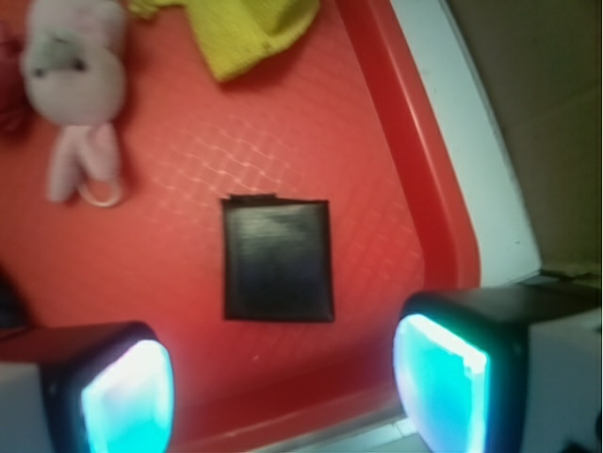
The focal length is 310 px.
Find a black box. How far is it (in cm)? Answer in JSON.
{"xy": [278, 258], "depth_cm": 11.5}
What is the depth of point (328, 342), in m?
0.140
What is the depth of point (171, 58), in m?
0.139
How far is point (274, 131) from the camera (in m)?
0.141
